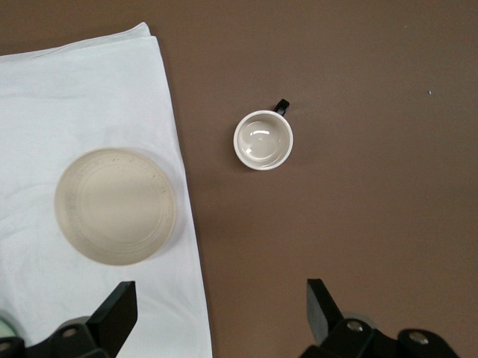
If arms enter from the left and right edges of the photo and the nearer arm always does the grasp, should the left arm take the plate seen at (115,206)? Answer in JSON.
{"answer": "yes"}
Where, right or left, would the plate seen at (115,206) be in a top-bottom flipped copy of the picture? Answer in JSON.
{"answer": "left"}
